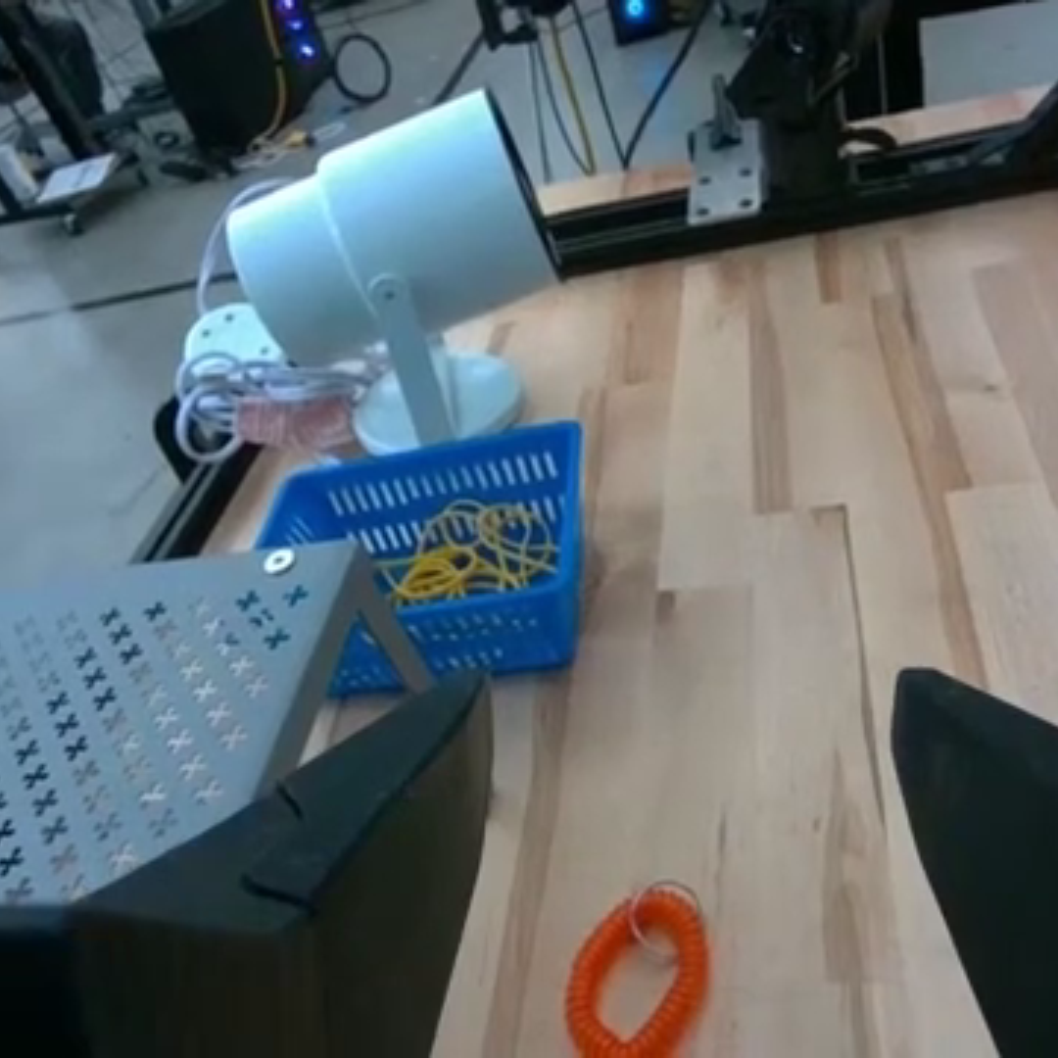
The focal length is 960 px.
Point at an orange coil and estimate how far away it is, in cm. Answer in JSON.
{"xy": [665, 912], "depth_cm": 31.2}
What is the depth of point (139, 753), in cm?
24.1
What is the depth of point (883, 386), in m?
0.506
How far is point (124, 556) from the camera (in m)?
2.147
